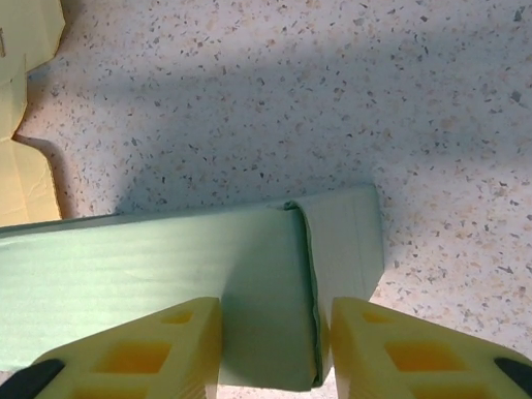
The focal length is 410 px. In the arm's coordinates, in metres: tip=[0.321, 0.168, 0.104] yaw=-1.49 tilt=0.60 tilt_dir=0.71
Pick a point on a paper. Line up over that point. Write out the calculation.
Paper: pixel (1, 22)
Where the gripper would land: (276, 316)
Gap right in the image ~ -0.240 m
Gap up in the image ~ 0.139 m
Image right, in the arm's axes = (cos(yaw), sin(yaw)) = (cos(-1.49), sin(-1.49)) = (0.081, -0.997)
Image up, in the arm's axes = (-sin(yaw), cos(yaw)) = (0.997, 0.081)
Move = gap right * image right + gap up * image up = -0.240 * (0.081, -0.997) + 0.139 * (0.997, 0.081) = (0.119, 0.251) m
Goal = tip + move = (0.321, 0.168) + (0.119, 0.251) = (0.440, 0.419) m
Distance to move = sqrt(0.119**2 + 0.251**2) = 0.278 m
Lined up before the move (within 0.02 m)? 0.278 >= 0.02, so no
